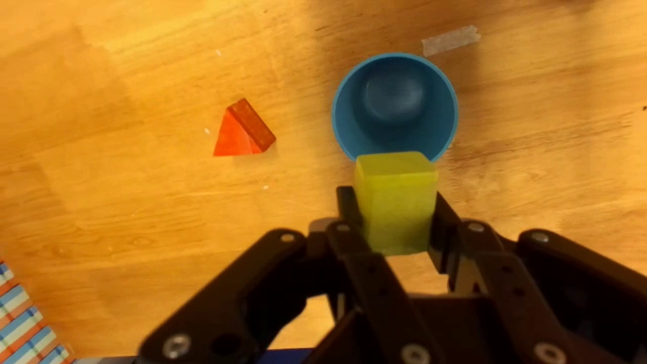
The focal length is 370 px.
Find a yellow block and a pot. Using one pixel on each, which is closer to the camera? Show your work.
Yellow block: at (397, 190), depth: about 13.6 cm
Pot: at (345, 119), depth: about 24.7 cm
Comparison: 13.6 < 24.7
Closer: yellow block
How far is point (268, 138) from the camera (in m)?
0.325
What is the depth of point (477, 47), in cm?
27.8
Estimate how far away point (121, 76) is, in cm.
34.7
